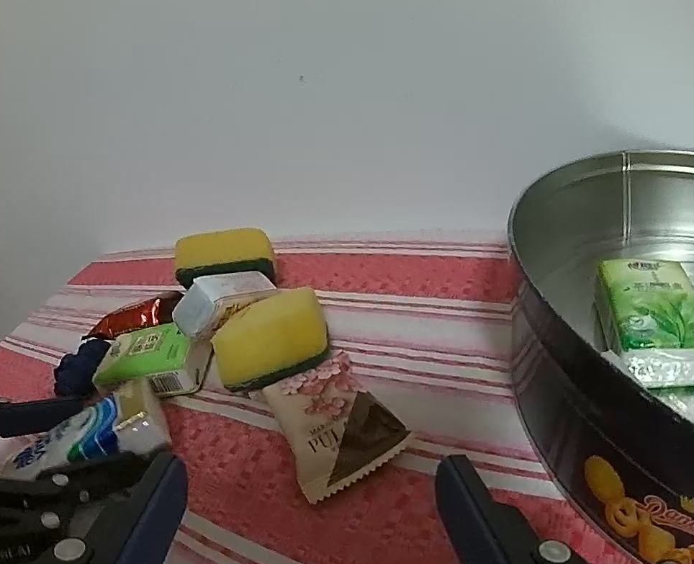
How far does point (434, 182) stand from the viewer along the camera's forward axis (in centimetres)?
32.9

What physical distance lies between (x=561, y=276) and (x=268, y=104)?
25.4 cm

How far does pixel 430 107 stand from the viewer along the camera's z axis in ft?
0.978

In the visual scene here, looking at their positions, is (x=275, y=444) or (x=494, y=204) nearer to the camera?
(x=275, y=444)

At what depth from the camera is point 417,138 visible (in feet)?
1.031

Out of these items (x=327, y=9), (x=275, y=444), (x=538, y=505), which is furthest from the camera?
(x=327, y=9)

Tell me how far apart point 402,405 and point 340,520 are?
0.066 metres

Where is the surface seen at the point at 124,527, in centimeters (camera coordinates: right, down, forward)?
(-4.8, 5.2, 7.5)

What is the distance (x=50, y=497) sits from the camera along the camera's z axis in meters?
0.138

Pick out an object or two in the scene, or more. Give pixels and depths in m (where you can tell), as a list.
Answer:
- beige flowered snack bag [341, 433]: 0.186 m
- small pale packet [218, 302]
- round dark cookie tin [664, 483]

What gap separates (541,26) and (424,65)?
9.0 centimetres

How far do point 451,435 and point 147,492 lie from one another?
0.452 ft

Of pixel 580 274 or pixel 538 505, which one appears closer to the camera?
pixel 538 505

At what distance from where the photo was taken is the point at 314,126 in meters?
0.336

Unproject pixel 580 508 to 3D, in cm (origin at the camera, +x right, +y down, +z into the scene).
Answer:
(9.2, 8.2, 13.5)

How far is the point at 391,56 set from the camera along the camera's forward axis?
0.944 feet

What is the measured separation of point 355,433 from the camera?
186mm

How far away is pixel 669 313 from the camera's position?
169 millimetres
